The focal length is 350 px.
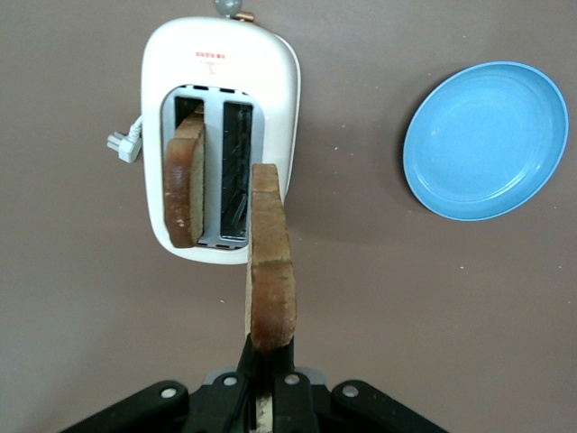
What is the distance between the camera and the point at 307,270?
542 millimetres

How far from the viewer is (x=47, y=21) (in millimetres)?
410

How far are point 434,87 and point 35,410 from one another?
92.1cm

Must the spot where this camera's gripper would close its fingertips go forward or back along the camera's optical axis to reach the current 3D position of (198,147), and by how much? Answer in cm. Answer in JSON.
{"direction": "forward", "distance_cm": 12.1}

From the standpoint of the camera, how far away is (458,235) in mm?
510

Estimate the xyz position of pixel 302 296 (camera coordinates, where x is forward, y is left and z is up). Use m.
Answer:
(0.562, -0.018, -0.122)

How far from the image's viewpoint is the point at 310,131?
45.4 centimetres

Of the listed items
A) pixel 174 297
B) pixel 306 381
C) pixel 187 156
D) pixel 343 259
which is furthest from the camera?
pixel 174 297

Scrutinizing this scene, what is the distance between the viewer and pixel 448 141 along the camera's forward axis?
0.445 m

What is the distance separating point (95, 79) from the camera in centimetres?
43.5

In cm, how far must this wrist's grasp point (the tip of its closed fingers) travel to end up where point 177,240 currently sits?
15.8

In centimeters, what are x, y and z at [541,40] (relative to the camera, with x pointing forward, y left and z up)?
(40.4, -29.1, 21.0)

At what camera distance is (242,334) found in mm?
599

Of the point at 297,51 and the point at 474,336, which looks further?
the point at 474,336

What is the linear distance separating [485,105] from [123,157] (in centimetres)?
46.1

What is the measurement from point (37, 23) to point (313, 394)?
517 mm

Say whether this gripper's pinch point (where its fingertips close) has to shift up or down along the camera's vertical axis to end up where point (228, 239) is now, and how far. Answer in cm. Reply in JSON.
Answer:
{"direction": "up", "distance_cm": 4.3}

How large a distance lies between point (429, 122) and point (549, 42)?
15.7 centimetres

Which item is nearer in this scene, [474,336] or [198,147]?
[198,147]

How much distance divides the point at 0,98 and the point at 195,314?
404 mm

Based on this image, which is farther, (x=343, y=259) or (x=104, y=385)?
(x=104, y=385)

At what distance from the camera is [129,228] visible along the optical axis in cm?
52.1

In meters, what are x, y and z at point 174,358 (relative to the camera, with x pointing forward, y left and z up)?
(0.628, 0.212, -0.249)

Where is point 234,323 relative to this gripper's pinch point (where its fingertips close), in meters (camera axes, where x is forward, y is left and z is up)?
(0.426, 0.086, -0.112)

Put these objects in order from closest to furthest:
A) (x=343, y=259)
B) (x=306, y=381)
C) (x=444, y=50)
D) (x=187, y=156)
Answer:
(x=306, y=381) → (x=187, y=156) → (x=444, y=50) → (x=343, y=259)

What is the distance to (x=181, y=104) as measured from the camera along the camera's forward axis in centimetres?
31.0

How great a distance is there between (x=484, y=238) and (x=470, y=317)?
14.4 centimetres
